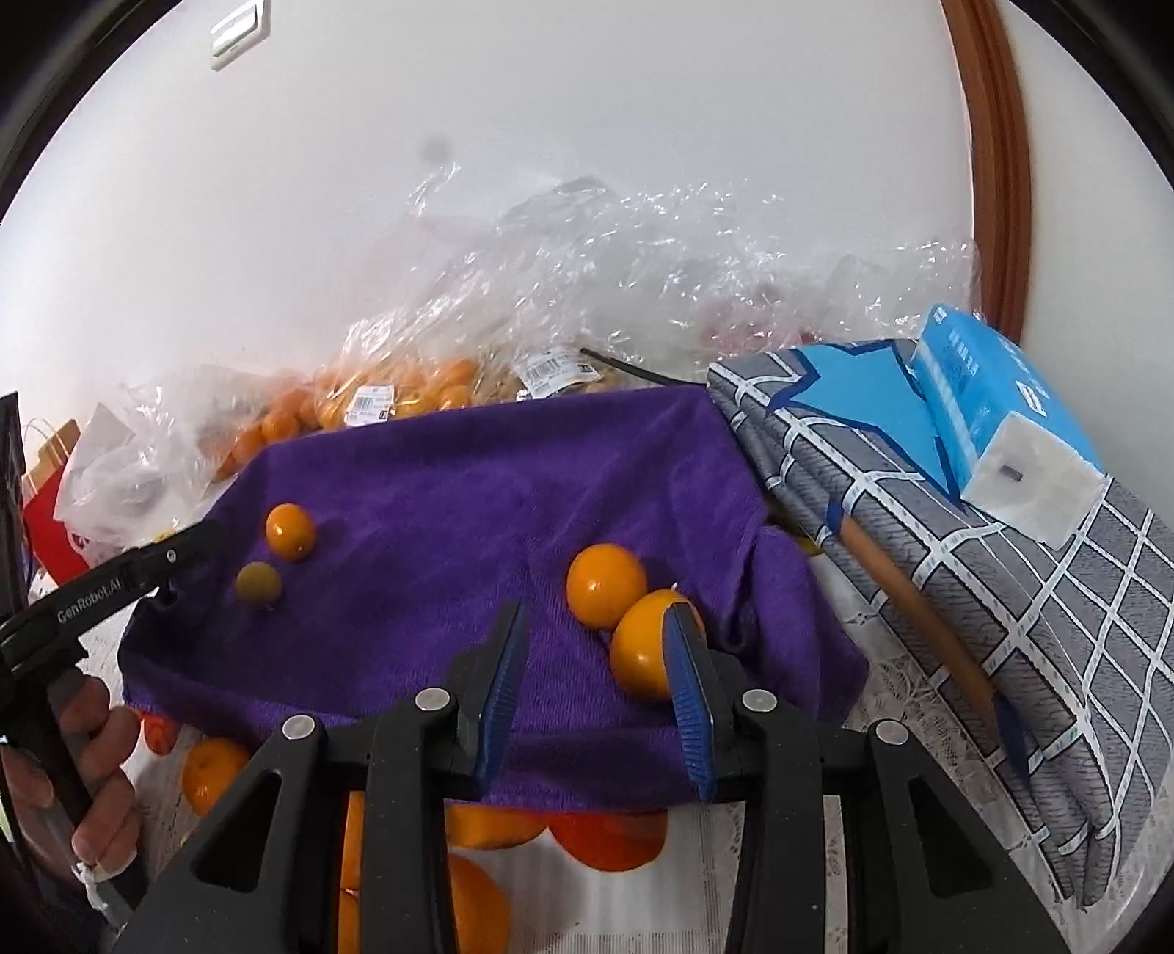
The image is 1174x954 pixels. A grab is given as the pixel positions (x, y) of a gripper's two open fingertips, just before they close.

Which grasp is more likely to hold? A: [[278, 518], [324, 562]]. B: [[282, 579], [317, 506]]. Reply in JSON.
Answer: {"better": "A", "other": "blocked"}

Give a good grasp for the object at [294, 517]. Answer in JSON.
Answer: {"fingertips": [[263, 567], [328, 514]]}

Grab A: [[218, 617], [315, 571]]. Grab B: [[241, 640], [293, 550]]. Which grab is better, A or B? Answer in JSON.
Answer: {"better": "A", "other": "blocked"}

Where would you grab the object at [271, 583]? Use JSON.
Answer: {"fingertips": [[231, 616], [297, 568]]}

